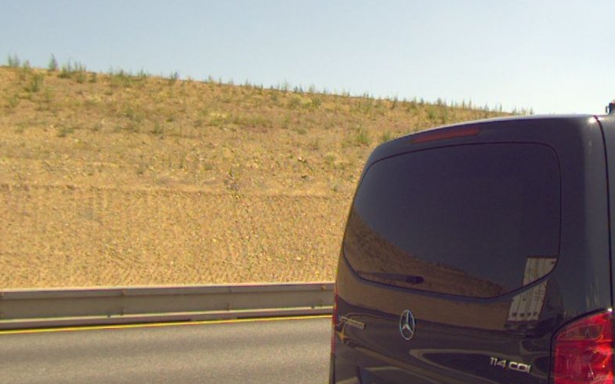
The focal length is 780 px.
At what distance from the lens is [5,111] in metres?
46.4

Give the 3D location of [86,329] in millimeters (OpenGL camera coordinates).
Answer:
(-2729, -1660, -10086)

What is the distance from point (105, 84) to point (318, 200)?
170 ft

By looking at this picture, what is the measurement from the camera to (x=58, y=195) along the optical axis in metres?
36.6

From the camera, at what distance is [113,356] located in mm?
8237

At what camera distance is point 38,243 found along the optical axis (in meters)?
33.0

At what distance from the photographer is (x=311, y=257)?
6.19 ft

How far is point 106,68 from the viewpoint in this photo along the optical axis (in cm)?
5450

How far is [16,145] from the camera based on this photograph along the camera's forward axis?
43579 mm

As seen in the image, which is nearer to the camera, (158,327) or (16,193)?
(158,327)

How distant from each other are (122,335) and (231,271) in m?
8.16

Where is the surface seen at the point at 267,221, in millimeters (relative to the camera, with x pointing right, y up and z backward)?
(-87, -67, -1809)

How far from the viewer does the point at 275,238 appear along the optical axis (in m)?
1.90

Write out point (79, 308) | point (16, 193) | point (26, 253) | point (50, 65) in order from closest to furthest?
point (79, 308) < point (26, 253) < point (16, 193) < point (50, 65)

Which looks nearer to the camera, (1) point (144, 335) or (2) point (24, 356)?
(2) point (24, 356)

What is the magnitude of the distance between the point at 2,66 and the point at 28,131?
26.6 ft

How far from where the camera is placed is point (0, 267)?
3104cm

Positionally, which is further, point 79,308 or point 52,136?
point 52,136

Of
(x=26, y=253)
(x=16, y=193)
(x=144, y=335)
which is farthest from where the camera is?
(x=16, y=193)

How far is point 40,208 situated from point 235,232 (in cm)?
3534

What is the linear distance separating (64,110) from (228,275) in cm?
4857

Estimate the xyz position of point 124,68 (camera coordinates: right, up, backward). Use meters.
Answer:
(-11.88, 7.79, -53.48)

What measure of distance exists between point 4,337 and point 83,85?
44011 mm
